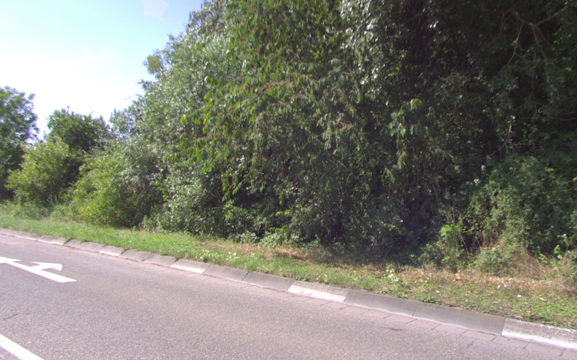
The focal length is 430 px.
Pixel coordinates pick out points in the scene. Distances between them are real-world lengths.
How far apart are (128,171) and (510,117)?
42.0 ft

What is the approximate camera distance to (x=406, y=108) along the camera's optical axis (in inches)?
343

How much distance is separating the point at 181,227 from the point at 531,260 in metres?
10.4

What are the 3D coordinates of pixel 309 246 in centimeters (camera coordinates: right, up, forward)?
(59, -177, 1188)

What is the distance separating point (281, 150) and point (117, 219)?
342 inches

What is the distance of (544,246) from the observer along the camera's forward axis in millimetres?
7778

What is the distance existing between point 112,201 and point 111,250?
6.67 m

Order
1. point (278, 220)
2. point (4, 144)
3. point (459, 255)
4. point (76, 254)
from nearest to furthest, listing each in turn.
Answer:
point (459, 255) → point (76, 254) → point (278, 220) → point (4, 144)

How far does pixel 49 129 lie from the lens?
128 feet

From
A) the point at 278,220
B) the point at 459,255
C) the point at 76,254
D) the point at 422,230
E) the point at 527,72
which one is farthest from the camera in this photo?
the point at 278,220

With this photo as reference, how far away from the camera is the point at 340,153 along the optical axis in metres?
8.84

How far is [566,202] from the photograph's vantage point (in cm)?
788

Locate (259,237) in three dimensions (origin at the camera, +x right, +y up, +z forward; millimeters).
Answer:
(-841, -1634, 12605)

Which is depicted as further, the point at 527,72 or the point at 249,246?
the point at 249,246

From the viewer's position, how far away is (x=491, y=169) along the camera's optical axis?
909 cm

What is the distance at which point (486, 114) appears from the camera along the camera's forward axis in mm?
11159

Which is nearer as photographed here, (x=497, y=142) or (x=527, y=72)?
(x=527, y=72)

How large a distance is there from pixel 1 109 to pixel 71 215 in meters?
19.6

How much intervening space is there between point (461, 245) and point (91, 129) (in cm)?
3978

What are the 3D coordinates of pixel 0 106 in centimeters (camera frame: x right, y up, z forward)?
(-2150, 537, 3285)

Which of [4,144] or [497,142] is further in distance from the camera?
[4,144]

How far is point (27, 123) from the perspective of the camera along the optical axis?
116 ft

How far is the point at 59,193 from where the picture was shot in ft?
75.8
